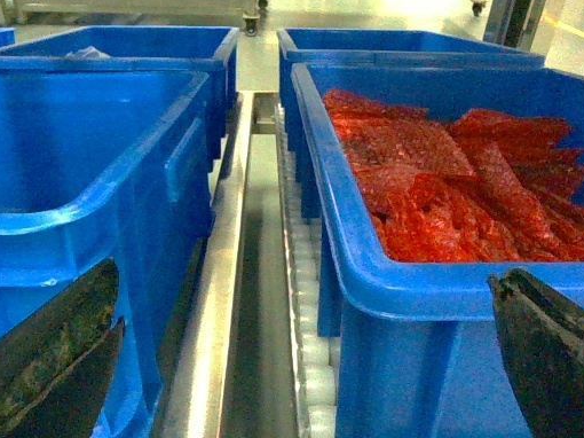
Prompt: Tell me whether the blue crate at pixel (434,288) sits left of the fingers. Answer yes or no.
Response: No

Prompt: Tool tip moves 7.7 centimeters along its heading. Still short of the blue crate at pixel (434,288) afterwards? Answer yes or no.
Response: No

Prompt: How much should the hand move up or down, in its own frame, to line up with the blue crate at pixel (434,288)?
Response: Down 4.8 centimeters

